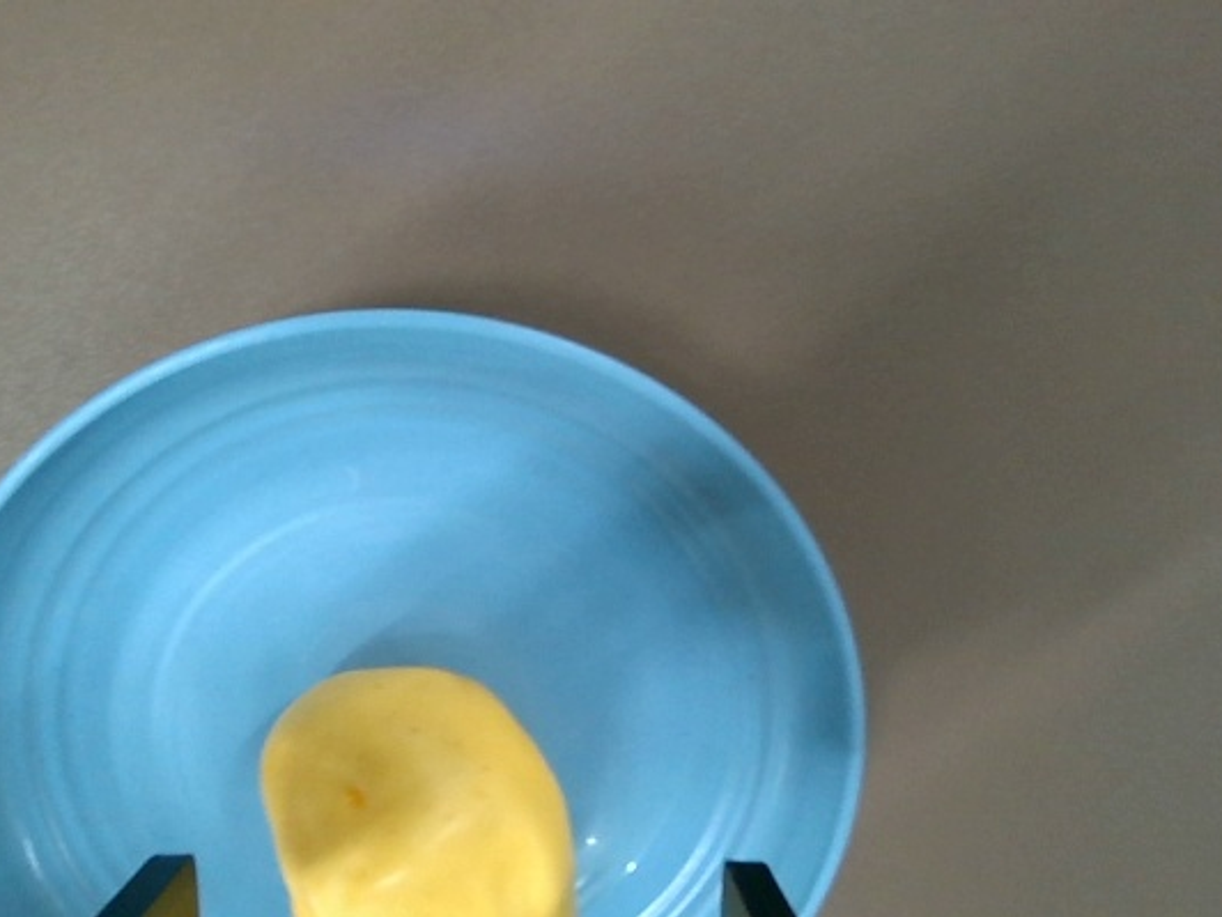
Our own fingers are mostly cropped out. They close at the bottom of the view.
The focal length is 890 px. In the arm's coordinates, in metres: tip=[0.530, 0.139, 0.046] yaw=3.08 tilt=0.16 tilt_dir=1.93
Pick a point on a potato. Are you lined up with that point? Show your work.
Potato: pixel (426, 862)
Spot straight below the gripper: (468, 846)
Offset right in the picture ≈ -0.009 m
Offset up in the picture ≈ -0.003 m
Picture right, in the arm's axes = (cos(yaw), sin(yaw)) = (cos(3.08), sin(3.08)) = (-0.998, 0.062)
Picture up, in the arm's axes = (-sin(yaw), cos(yaw)) = (-0.062, -0.998)
Move = offset right · picture right + offset up · picture up = -0.009 · (-0.998, 0.062) + (-0.003) · (-0.062, -0.998) = (0.009, 0.002) m
New position = tip + move = (0.530, 0.139) + (0.009, 0.002) = (0.539, 0.141) m
Length of the move = √(0.009² + 0.002²) = 0.009 m
Lined up (within 0.02 m)? 0.009 < 0.02, so yes
